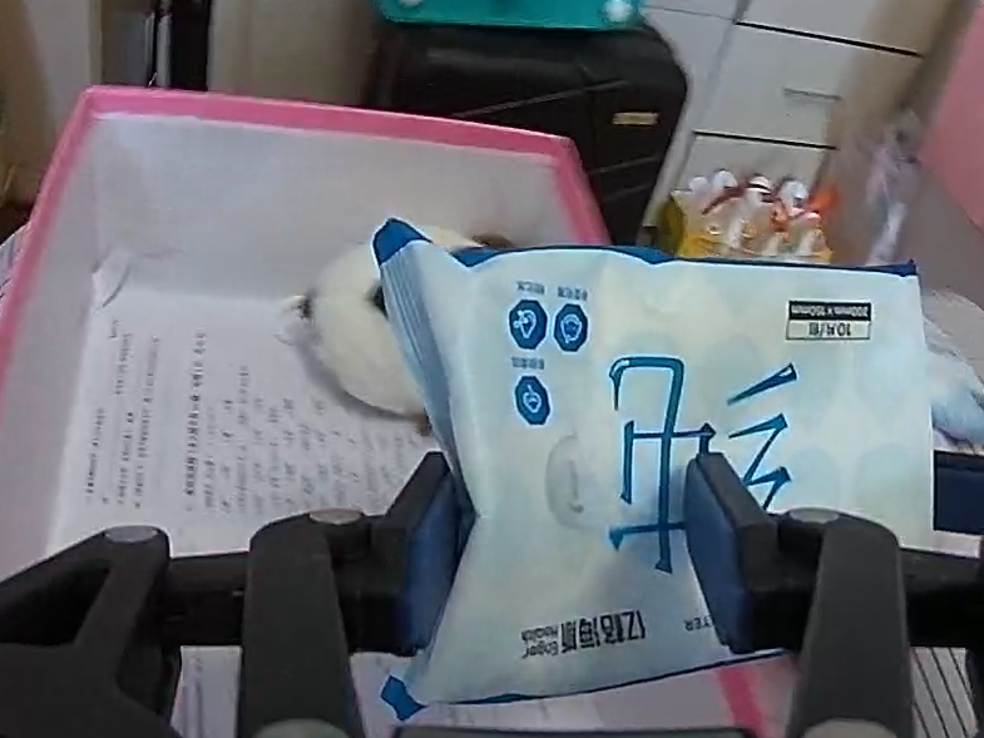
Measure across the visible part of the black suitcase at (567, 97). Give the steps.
Real size ≈ 30.7 cm
Opposite edges: (435, 25), (668, 153)
Apparent size = √((668 − 435)² + (153 − 25)²) = 266 px
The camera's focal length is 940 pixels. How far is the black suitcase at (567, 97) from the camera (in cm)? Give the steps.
Depth = focal length × real size ÷ apparent size = 940 × 30.7 ÷ 266 = 108.5 cm
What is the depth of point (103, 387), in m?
0.353
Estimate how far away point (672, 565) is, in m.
0.151
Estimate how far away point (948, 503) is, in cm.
18.2
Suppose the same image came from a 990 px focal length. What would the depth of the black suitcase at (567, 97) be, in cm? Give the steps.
Depth = focal length × real size ÷ apparent size = 990 × 30.7 ÷ 266 = 114.3 cm
